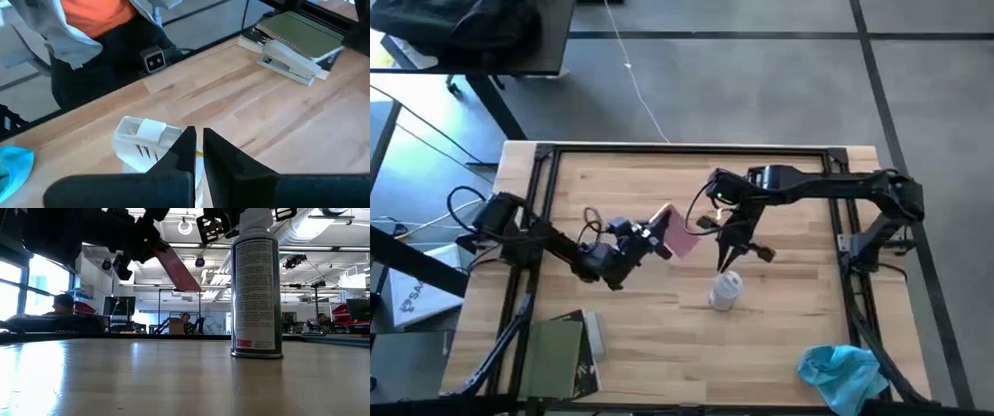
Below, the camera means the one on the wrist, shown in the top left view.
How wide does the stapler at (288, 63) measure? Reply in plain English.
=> Somewhere near 5.1 centimeters.
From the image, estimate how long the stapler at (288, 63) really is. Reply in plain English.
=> Probably 11.8 centimeters.
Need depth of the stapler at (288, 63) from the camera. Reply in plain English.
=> Maybe 38.7 centimeters.
